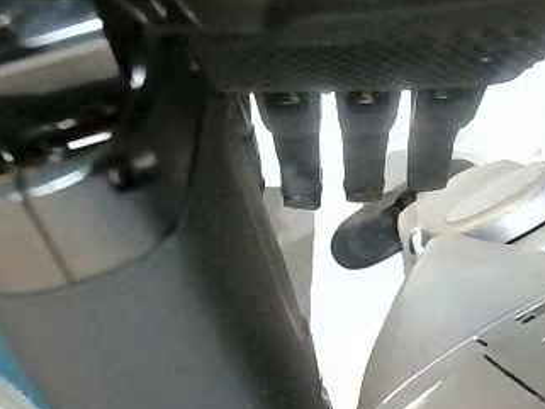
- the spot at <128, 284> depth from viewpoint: 5.5 centimeters
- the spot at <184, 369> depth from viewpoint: 6.0 centimeters
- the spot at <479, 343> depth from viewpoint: 10.3 centimeters
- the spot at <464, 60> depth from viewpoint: 6.8 centimeters
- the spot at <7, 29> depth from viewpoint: 5.2 centimeters
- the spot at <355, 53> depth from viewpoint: 6.5 centimeters
